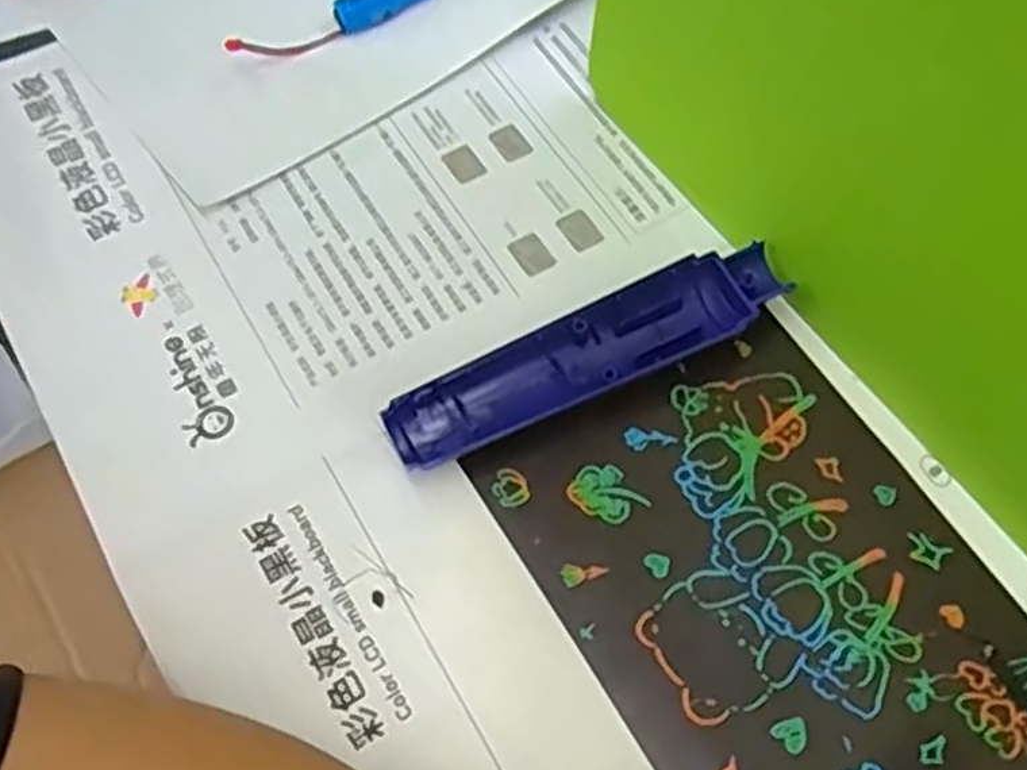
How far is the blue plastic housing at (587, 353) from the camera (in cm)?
36.5
